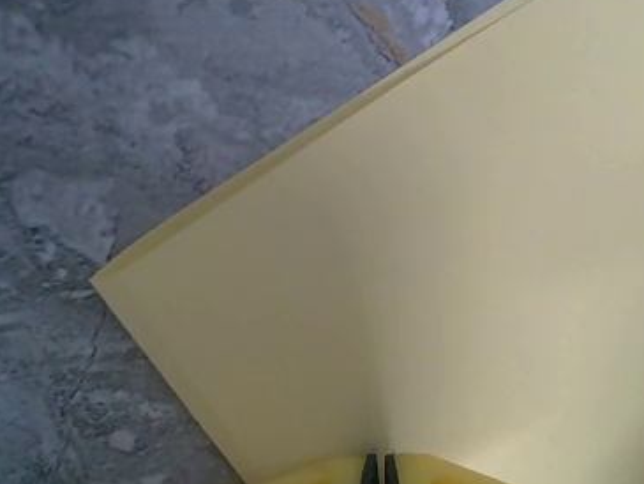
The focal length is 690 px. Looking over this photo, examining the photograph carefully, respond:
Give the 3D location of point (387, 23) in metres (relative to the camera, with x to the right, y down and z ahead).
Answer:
(0.007, -0.024, 0.075)

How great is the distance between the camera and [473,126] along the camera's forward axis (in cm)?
8.4

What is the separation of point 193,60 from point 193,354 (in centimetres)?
3.1

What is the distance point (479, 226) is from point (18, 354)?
0.055m

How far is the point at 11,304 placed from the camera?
2.70 inches

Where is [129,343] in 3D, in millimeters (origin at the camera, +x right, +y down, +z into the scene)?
(-20, 11, 74)

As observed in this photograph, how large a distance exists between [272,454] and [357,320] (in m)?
0.019

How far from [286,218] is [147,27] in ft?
0.080

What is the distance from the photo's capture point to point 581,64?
88 millimetres

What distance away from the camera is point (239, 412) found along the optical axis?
82 mm

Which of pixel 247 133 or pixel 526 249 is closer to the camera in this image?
pixel 247 133

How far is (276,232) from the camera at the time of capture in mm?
77

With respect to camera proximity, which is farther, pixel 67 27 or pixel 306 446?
pixel 306 446

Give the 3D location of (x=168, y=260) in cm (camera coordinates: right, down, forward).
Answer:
(-1.6, 0.2, 7.3)

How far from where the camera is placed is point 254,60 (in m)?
0.071

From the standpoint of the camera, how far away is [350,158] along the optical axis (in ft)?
0.258

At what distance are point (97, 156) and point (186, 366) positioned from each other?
2.5 cm

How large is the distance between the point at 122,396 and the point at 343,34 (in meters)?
0.045

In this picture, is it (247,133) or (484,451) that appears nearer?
(247,133)

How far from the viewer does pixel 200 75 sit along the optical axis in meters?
0.069

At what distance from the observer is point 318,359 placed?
8.4 cm
